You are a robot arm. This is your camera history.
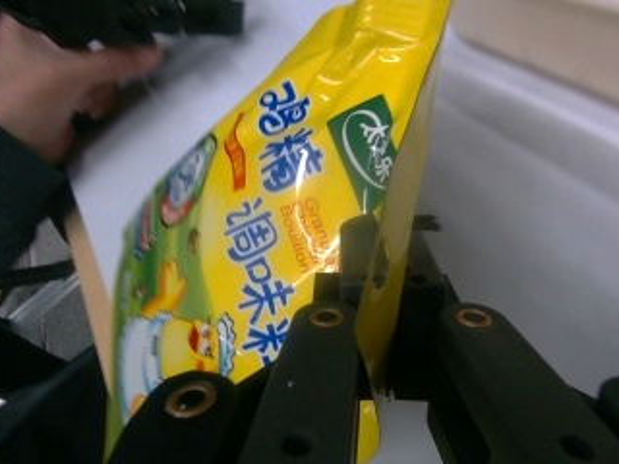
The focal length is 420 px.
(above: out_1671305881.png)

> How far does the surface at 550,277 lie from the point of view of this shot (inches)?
5.4
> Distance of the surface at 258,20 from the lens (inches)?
11.8
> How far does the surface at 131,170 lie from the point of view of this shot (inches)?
11.1
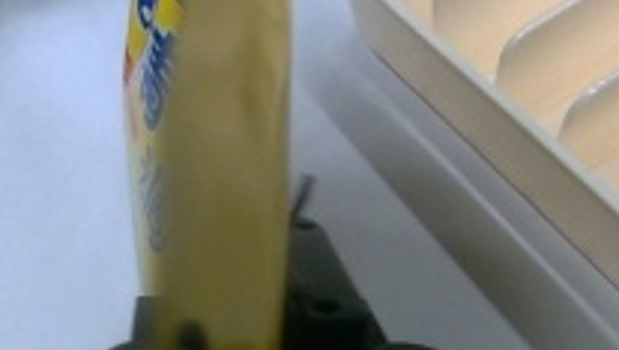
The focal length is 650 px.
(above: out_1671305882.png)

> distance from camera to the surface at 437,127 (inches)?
10.2
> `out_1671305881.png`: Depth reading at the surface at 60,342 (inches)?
51.4
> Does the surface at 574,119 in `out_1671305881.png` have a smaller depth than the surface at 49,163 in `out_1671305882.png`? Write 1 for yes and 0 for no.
1
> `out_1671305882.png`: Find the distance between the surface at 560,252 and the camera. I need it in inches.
9.1
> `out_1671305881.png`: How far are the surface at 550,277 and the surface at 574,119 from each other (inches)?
2.7
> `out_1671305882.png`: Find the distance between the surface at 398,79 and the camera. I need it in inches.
10.7
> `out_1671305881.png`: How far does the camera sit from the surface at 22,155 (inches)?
11.2
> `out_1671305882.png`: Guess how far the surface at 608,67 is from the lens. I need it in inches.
10.0
